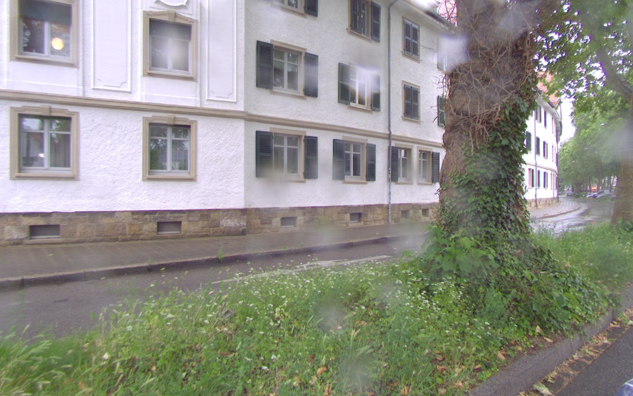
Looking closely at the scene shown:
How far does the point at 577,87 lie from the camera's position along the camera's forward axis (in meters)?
18.1

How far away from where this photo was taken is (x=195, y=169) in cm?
1218

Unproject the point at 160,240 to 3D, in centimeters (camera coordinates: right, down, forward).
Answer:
(-442, 116, 1137)

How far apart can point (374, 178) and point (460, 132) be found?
39.5ft

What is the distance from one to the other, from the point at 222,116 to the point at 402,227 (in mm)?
7923

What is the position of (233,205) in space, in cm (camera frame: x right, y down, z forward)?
(-265, 23, 1272)

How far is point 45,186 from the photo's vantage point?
10663 mm

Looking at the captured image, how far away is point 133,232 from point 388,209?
1045cm

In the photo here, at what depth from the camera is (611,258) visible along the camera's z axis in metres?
5.77

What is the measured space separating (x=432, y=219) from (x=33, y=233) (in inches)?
418

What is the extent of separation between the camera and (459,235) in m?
4.72

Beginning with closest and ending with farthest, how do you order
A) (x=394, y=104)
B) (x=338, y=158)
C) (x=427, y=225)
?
(x=427, y=225)
(x=338, y=158)
(x=394, y=104)

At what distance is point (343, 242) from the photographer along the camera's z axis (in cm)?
1177

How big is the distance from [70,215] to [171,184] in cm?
271

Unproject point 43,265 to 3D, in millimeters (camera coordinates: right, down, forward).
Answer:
(-5380, 1288, 7905)

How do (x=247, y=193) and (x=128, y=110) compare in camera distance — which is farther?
(x=247, y=193)

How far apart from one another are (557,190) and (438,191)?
46.9 metres

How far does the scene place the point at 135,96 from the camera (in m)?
11.5

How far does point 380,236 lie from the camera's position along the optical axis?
12887 mm

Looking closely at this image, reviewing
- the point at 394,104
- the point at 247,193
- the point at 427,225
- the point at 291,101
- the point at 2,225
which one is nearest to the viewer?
the point at 427,225

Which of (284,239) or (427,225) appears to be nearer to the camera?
(427,225)

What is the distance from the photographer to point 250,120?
13214 mm
